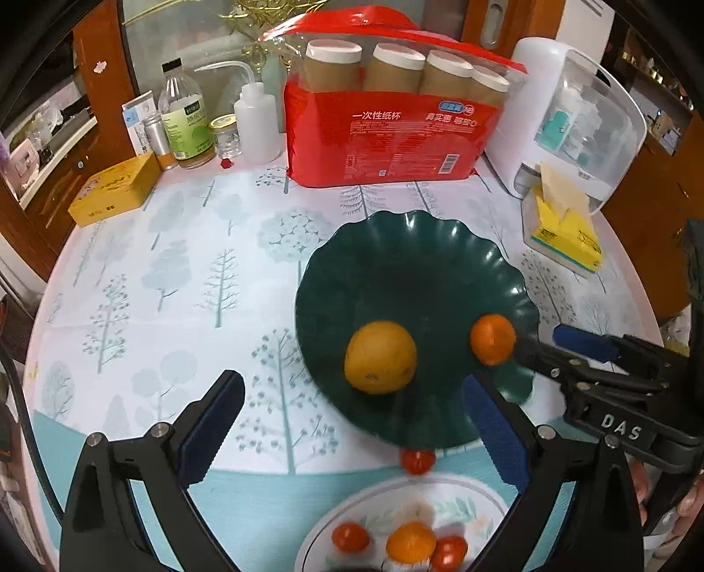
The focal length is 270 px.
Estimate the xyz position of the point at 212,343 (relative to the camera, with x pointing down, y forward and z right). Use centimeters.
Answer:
(4.3, 22.8, -12.9)

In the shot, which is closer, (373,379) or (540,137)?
(373,379)

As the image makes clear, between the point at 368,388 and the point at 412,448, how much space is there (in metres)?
0.058

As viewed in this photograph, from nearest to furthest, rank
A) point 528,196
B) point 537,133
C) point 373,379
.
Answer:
point 373,379 < point 537,133 < point 528,196

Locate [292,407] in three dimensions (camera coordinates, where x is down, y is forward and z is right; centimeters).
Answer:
(9.0, 20.8, -4.8)

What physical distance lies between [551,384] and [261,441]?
0.971 ft

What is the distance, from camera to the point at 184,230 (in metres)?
0.293

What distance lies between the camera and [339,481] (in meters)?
0.180

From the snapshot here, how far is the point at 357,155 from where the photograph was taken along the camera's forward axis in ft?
0.957

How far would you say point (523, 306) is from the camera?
24.5cm

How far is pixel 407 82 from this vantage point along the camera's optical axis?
210 mm

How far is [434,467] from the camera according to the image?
18.8cm

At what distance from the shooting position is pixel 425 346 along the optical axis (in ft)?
0.769

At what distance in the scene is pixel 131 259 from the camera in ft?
0.880

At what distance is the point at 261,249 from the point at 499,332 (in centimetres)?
25.4

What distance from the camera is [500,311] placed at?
252 millimetres

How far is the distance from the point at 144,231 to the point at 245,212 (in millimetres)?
159

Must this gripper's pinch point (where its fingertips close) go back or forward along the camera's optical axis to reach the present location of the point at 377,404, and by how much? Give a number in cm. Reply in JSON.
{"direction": "forward", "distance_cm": 7.0}

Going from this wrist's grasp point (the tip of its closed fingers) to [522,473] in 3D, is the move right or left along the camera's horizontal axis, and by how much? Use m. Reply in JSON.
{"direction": "right", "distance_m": 0.050}

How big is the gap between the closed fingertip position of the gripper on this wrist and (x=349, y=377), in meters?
0.069

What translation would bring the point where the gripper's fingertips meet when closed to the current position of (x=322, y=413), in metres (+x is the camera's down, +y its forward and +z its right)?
(0.060, 0.077, -0.022)

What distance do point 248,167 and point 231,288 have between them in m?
0.219

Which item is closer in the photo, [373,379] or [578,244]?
[373,379]

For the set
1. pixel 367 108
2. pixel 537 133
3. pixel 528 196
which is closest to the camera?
pixel 367 108

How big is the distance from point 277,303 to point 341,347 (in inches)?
3.05

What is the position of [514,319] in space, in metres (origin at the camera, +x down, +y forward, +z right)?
(0.022, 0.244, 0.170)

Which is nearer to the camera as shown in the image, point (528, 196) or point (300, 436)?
point (300, 436)
